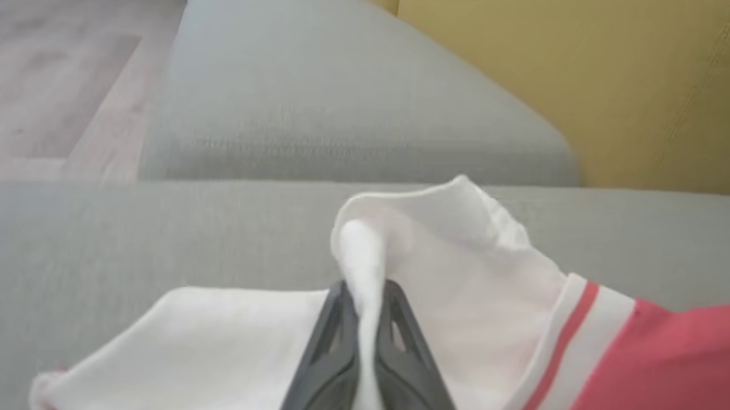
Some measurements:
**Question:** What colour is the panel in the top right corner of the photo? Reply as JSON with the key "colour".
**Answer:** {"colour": "yellow"}

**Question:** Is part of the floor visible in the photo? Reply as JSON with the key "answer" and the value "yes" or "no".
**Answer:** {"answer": "yes"}

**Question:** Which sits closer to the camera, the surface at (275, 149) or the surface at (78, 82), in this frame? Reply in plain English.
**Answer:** Weighing the surface at (275, 149) against the surface at (78, 82) for camera distance, the nearer is the surface at (275, 149).

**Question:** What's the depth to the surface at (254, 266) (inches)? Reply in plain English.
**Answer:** Along the camera's viewing axis, the surface at (254, 266) is 9.4 in out.

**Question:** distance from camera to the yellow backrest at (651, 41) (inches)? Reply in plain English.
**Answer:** The distance from the camera to the yellow backrest at (651, 41) is 23.0 in.

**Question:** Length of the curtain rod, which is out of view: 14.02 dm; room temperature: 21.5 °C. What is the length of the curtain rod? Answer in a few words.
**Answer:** 14.02 dm

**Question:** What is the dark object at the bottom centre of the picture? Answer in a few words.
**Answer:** a gripper

